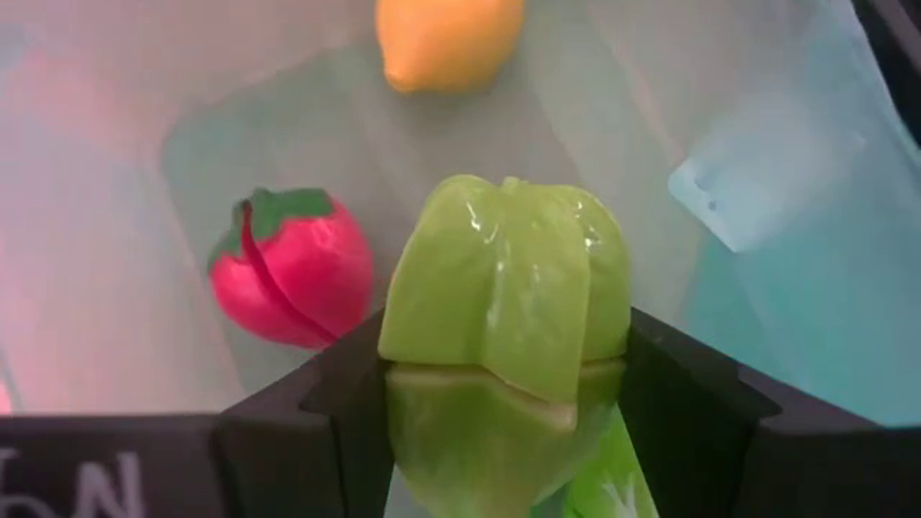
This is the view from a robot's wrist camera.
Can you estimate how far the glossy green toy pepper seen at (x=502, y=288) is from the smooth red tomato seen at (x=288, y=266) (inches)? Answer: Roughly 2.6 in
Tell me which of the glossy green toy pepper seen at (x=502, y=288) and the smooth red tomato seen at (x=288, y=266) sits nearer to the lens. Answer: The glossy green toy pepper
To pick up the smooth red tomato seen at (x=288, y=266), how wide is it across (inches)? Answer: Roughly 1.7 in
